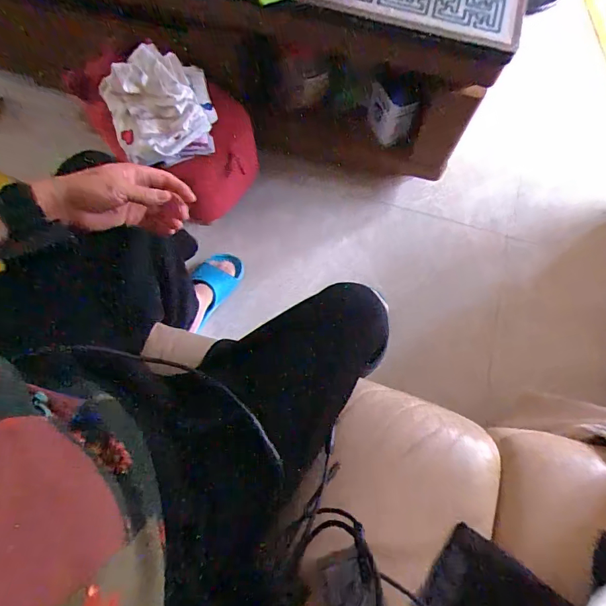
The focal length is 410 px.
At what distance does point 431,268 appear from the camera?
1.007 metres

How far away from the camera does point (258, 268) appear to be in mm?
1075

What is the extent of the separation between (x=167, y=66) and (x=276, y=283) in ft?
1.780

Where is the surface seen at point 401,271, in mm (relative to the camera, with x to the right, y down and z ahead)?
(250, -79, 1025)

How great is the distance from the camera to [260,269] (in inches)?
42.32

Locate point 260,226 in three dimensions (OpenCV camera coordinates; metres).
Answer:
(-0.109, -0.199, 1.056)

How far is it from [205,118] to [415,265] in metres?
0.588

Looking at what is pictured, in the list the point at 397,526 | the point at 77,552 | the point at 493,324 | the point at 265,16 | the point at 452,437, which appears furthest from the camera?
the point at 493,324

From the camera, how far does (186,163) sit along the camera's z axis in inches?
31.80

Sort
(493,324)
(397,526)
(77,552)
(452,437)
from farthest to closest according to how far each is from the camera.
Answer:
(493,324), (452,437), (397,526), (77,552)

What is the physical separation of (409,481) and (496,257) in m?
0.765

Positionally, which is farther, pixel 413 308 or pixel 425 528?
pixel 413 308

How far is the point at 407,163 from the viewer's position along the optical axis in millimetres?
1006

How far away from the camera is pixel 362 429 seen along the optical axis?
478mm

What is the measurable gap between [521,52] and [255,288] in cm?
124.7

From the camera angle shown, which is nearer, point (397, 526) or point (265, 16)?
point (397, 526)

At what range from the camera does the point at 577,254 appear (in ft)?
3.610

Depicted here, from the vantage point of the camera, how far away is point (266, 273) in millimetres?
1075

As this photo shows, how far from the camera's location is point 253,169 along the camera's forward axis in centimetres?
83.3

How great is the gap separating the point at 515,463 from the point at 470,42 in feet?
2.302

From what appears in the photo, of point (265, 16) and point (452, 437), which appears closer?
point (452, 437)

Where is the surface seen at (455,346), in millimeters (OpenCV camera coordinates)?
(376, 108, 999)

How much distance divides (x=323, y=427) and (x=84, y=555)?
28.5cm
